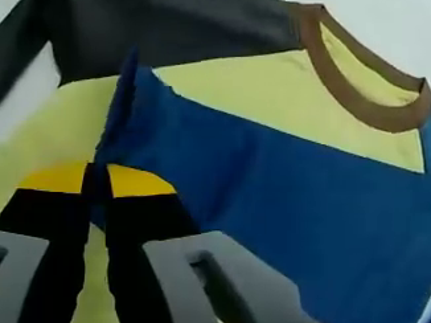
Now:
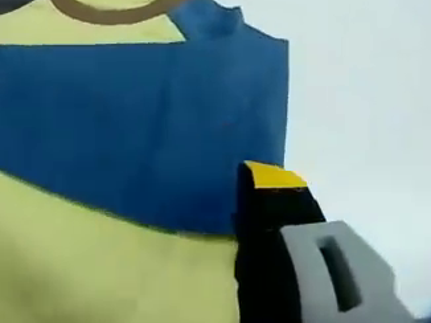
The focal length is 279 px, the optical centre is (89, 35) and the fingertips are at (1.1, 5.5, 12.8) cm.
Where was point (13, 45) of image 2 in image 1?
[268, 130]
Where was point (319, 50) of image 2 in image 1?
out of view
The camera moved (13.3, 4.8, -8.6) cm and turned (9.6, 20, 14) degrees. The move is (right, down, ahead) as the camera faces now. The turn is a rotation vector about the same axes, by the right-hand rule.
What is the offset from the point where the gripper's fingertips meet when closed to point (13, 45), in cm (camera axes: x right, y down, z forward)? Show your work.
Same point in image 1: (268, 130)
Lens distortion: too large to triangulate
Estimated depth ≈ 23.4 cm
Right of the camera = (x - centre x) · depth / focal length = (13 - 89) · 23.4 / 279 = -6.4 cm
Down from the camera = (y - centre y) · depth / focal length = (45 - 35) · 23.4 / 279 = 0.8 cm
Offset = (right, down, depth) - fingertips = (-6.4, 0.8, 23.4) - (1.1, 5.5, 12.8) = (-7.5, -4.7, 10.6) cm
If I closed now, would that point be between the fingertips? no
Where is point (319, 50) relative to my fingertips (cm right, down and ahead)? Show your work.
Same point in image 1: out of view, so can't triangulate
Estimated depth ≈ 17.4 cm
Right of the camera ≈ 19.2 cm
Down from the camera ≈ 1.2 cm
Offset = (right, down, depth) - fingertips = (19.2, 1.2, 17.4) - (1.1, 5.5, 12.8) = (18.1, -4.3, 4.6) cm
If I closed now, would that point be between the fingertips? no
